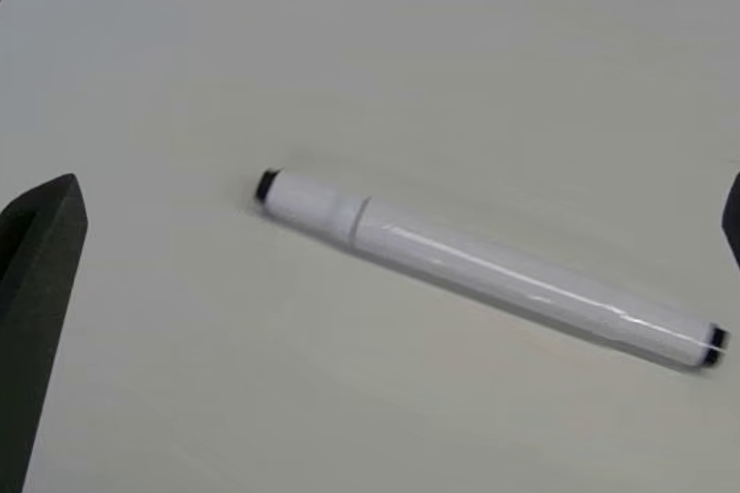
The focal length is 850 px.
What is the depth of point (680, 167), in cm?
28.6
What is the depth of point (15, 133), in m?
0.319
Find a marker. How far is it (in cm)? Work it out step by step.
Position in the image: (354, 222)
Edge pixels: (258, 186), (721, 356)
Size in the image = √((721 − 258)² + (356 − 186)²) = 493 px
Real size ≈ 16.0 cm
Depth = focal length × real size / size in the image = 850 × 16.0 / 493 = 27.6 cm
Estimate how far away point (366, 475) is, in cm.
26.2
